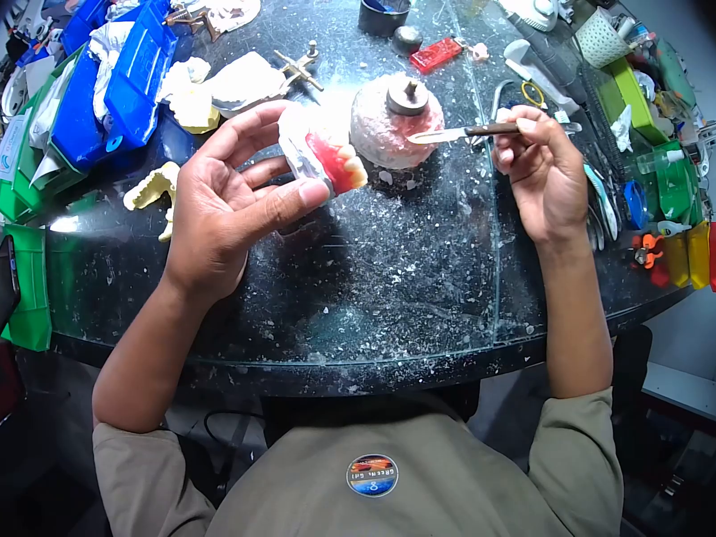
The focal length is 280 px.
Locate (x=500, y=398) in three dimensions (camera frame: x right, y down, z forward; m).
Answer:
(0.707, 0.645, 1.121)

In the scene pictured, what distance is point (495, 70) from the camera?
0.775ft

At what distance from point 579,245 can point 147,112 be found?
416 millimetres

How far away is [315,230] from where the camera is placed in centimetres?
22.1

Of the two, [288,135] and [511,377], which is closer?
[288,135]

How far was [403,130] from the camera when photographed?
0.174 meters

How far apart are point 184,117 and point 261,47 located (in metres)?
0.116

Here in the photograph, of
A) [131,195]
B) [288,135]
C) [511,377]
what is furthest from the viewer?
[511,377]

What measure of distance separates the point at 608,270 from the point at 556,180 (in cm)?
23.9

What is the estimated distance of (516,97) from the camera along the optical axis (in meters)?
0.240

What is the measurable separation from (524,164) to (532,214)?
0.049 metres

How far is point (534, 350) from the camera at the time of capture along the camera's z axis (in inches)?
9.82

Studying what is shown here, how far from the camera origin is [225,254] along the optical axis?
0.427ft

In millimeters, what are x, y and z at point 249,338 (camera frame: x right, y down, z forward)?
(-93, 61, 219)

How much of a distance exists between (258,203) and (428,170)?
161mm

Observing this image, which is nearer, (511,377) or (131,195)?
(131,195)

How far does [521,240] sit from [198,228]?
276 millimetres

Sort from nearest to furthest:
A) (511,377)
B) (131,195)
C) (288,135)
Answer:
(288,135) < (131,195) < (511,377)

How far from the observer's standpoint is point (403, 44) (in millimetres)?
206

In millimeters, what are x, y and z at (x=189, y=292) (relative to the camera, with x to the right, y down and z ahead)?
(-100, 15, 142)

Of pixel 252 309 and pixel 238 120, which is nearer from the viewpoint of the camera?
pixel 238 120

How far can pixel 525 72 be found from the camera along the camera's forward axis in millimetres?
230

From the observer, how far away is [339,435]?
27.4 centimetres
